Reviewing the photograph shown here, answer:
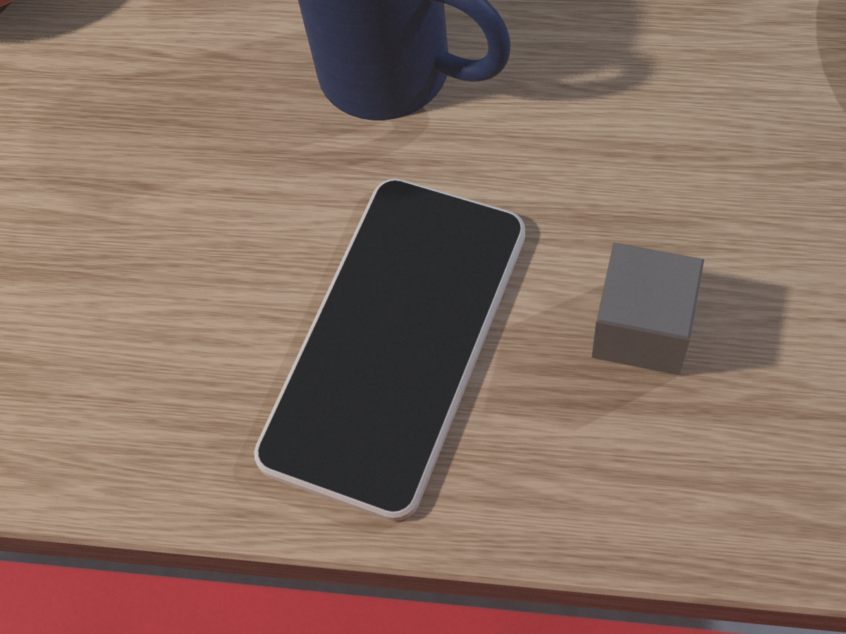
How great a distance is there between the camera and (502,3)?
60.8 cm

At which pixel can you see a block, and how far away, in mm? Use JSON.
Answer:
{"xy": [647, 308], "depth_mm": 489}

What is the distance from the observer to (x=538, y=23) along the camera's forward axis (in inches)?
23.66

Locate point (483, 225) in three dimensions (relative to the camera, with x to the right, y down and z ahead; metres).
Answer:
(0.027, -0.041, 0.545)

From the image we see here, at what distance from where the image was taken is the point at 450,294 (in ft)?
1.742

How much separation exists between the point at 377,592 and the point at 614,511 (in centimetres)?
82.2

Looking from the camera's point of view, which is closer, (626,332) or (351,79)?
(626,332)

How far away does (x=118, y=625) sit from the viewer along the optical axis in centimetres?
24.6

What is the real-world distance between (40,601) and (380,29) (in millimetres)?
334

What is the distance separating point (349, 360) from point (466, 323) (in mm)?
53

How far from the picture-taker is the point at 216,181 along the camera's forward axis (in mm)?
575

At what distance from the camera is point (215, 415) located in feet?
1.717

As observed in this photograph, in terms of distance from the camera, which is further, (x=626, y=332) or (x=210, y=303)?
(x=210, y=303)

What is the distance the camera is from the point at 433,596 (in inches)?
50.03

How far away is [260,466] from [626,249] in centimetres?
17.5

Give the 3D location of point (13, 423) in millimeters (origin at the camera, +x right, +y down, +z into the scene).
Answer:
(-178, 46, 529)

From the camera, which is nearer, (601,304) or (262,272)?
(601,304)

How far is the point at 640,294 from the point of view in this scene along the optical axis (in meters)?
0.491
